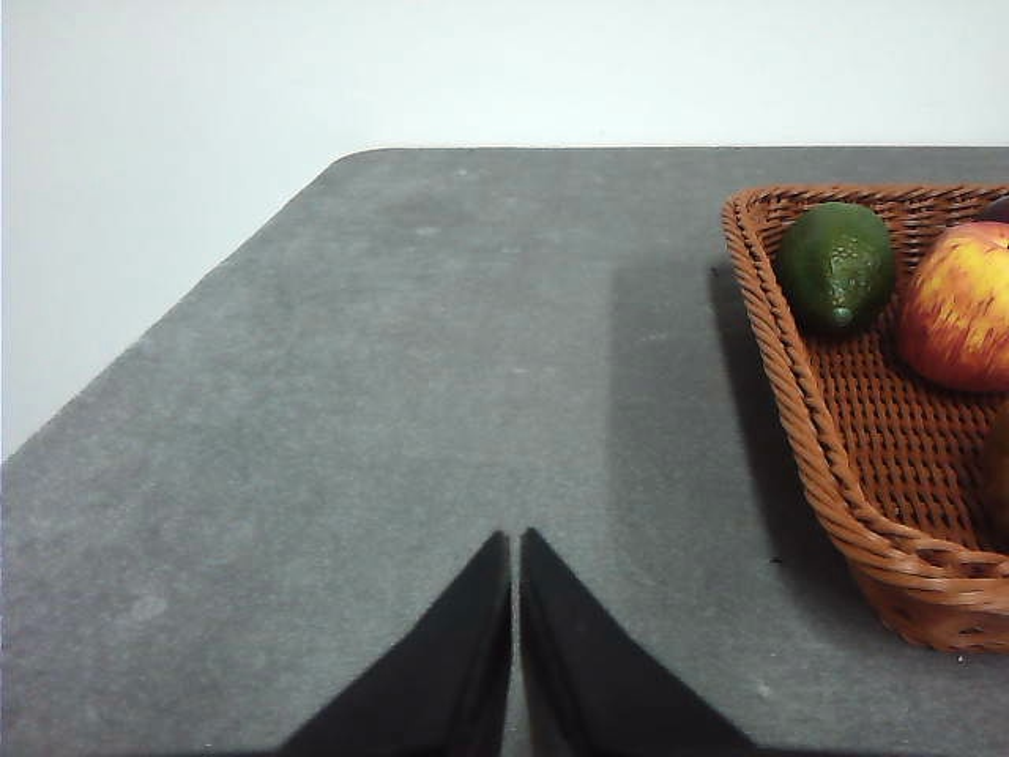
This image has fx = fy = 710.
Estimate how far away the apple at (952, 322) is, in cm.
30.9
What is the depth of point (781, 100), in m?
0.66
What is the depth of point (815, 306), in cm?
34.8
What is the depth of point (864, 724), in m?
0.21
